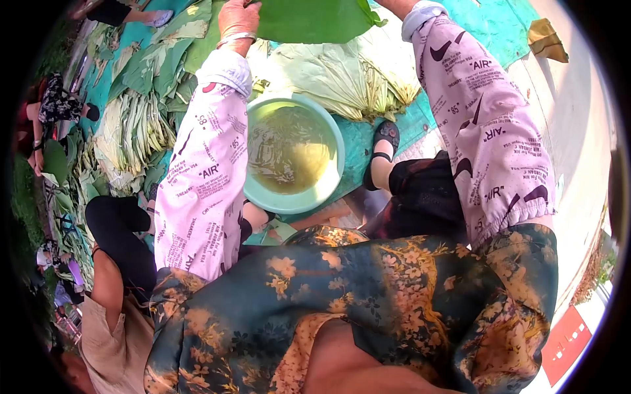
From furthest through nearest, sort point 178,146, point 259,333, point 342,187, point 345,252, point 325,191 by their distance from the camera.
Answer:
point 342,187 → point 325,191 → point 345,252 → point 178,146 → point 259,333

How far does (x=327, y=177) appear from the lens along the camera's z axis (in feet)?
1.909

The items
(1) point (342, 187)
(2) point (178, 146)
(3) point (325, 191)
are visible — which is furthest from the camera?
(1) point (342, 187)

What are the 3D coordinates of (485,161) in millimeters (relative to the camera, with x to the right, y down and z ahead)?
(171, -35, 148)

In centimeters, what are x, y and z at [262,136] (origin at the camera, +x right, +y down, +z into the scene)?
(-16.7, -18.6, 59.4)

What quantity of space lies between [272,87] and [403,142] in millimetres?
458

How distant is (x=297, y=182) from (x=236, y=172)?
41.7 centimetres

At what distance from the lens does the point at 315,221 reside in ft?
2.289

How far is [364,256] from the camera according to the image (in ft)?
0.766

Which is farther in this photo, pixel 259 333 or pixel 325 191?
pixel 325 191

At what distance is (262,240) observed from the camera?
0.746 meters

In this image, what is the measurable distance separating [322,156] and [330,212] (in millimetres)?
197

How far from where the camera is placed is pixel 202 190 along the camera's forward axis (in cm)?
20.2

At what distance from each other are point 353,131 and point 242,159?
1.492 ft

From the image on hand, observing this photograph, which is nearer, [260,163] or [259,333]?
[259,333]

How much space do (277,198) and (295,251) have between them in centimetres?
37.9

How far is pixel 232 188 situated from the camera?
227 millimetres

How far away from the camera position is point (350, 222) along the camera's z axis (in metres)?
0.717

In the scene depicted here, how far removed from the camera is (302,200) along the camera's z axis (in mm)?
608

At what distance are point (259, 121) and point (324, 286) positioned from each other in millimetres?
518

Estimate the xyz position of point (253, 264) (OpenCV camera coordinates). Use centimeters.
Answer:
(-7.3, 8.0, 22.0)

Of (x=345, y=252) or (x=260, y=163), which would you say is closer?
(x=345, y=252)

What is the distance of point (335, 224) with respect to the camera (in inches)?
27.31
